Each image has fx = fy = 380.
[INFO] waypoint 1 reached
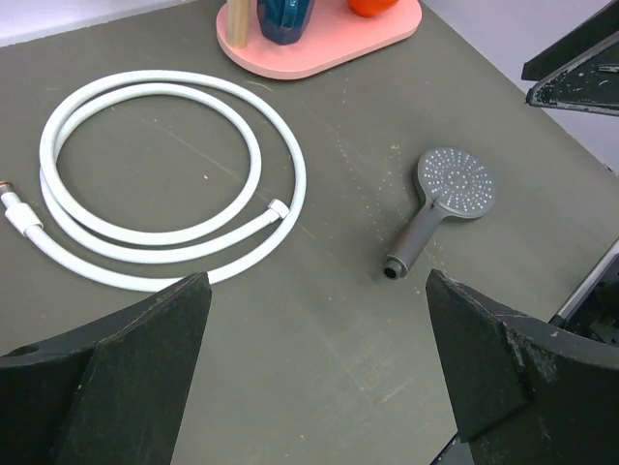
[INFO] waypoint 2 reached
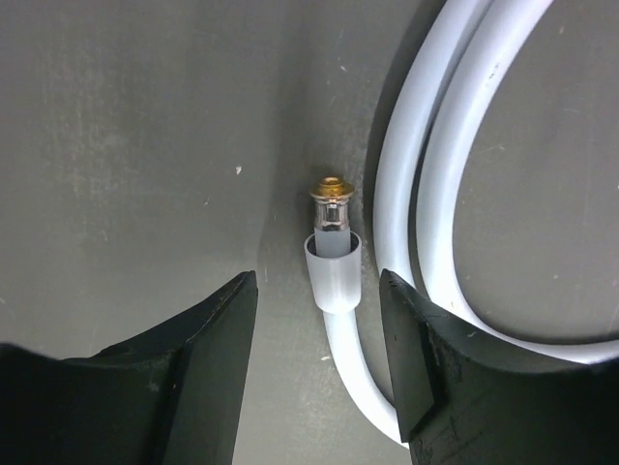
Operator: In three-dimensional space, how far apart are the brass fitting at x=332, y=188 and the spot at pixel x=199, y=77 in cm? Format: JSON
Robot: {"result_cm": 5.8}
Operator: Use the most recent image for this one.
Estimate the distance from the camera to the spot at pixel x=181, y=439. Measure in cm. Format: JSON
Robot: {"result_cm": 7.1}
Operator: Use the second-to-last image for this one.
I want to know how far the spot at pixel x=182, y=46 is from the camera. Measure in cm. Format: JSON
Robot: {"result_cm": 55.4}
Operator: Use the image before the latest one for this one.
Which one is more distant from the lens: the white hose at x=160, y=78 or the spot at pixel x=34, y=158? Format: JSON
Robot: {"result": "white hose at x=160, y=78"}
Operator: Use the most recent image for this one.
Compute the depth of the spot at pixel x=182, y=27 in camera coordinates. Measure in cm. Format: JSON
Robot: {"result_cm": 11.6}
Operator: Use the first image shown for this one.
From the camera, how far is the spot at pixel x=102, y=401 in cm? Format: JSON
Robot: {"result_cm": 7.6}
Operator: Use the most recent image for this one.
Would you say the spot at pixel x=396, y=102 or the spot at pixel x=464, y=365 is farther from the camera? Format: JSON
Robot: {"result": "spot at pixel x=396, y=102"}
